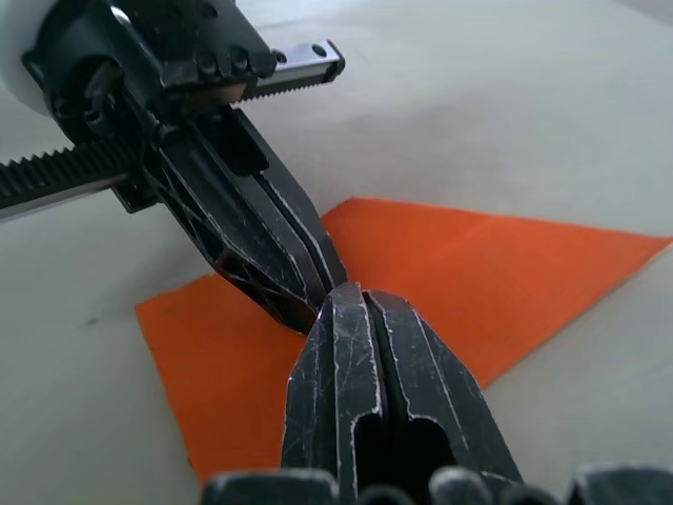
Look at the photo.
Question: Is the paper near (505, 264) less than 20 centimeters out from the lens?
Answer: Yes

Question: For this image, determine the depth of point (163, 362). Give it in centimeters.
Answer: 11.1 centimeters

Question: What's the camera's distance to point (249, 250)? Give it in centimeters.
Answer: 10.5 centimeters

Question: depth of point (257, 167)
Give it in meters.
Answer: 0.108 meters

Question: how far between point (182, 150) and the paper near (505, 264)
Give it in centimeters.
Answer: 9.9 centimeters

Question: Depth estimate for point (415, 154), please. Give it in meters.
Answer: 0.167 meters

